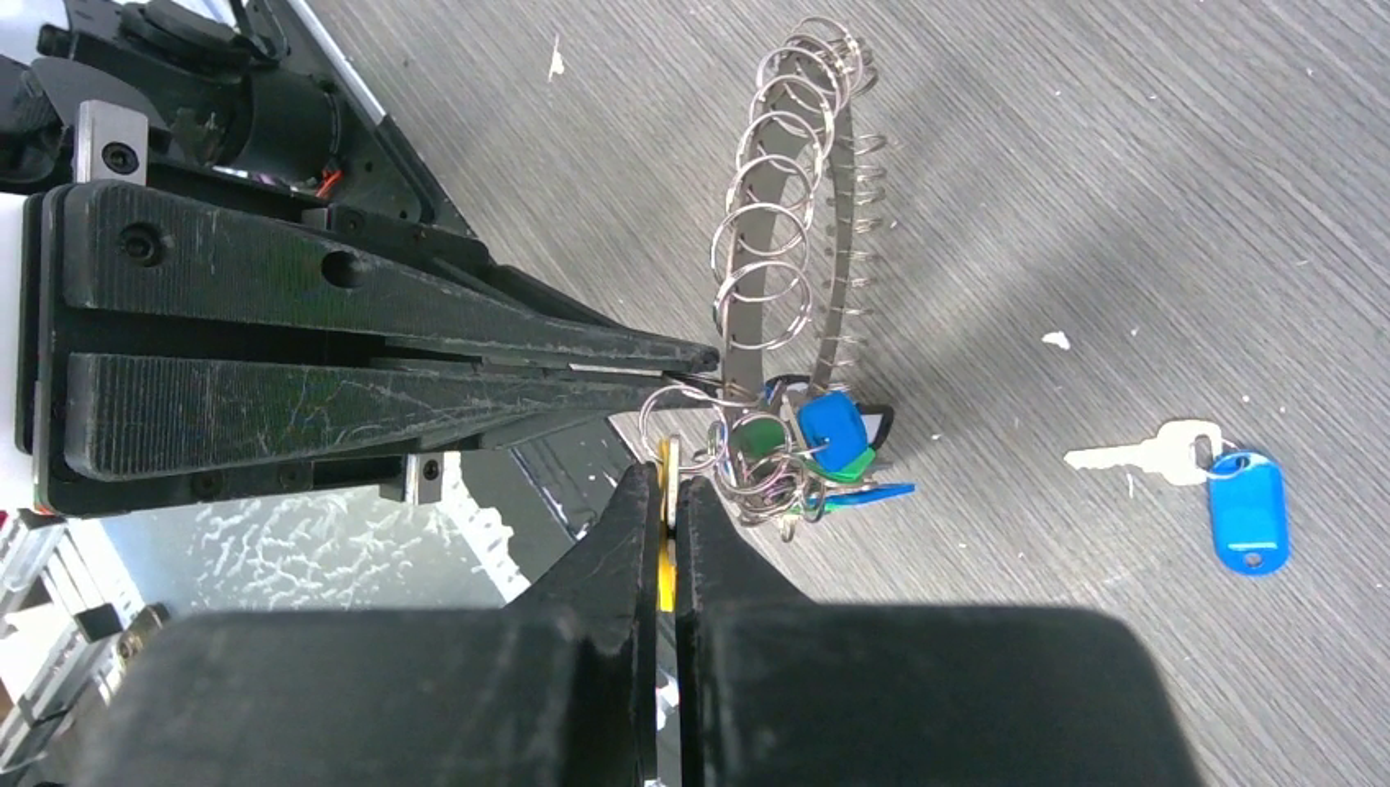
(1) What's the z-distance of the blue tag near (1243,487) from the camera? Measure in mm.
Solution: about 263 millimetres
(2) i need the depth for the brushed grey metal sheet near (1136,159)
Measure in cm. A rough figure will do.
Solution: about 27 centimetres
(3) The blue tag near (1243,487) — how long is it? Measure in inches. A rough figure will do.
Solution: about 2 inches
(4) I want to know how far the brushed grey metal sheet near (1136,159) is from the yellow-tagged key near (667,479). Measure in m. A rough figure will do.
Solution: about 0.25 metres
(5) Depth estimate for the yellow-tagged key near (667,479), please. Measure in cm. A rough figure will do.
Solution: about 13 centimetres
